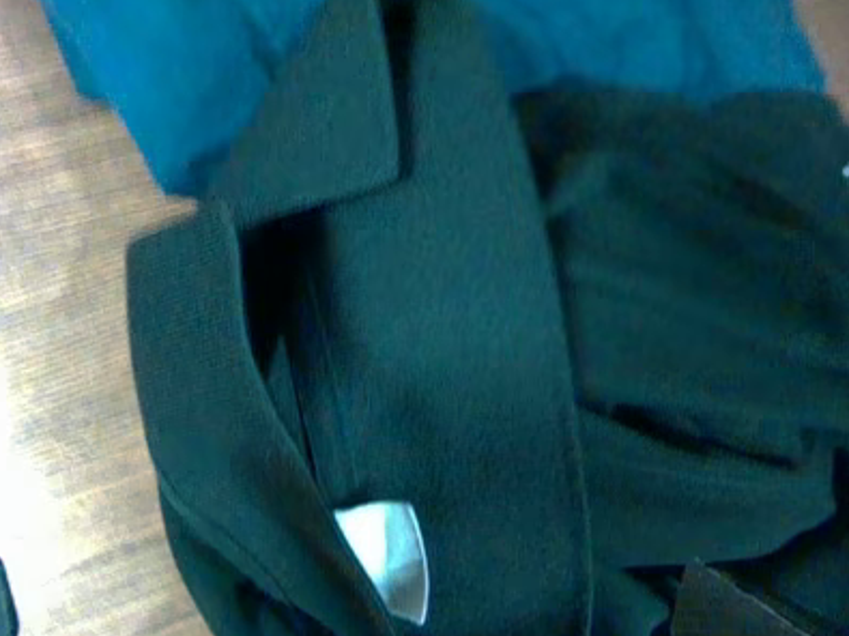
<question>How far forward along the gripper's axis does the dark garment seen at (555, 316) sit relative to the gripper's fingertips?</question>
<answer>That'd be 7.5 centimeters.</answer>
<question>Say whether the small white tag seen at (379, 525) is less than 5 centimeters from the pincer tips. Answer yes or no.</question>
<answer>No.</answer>
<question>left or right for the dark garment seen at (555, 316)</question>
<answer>For the dark garment seen at (555, 316), it's right.</answer>
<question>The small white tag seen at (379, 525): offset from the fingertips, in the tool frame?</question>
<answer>It's 0.4 centimeters to the right, 3.8 centimeters down and 6.1 centimeters forward.</answer>
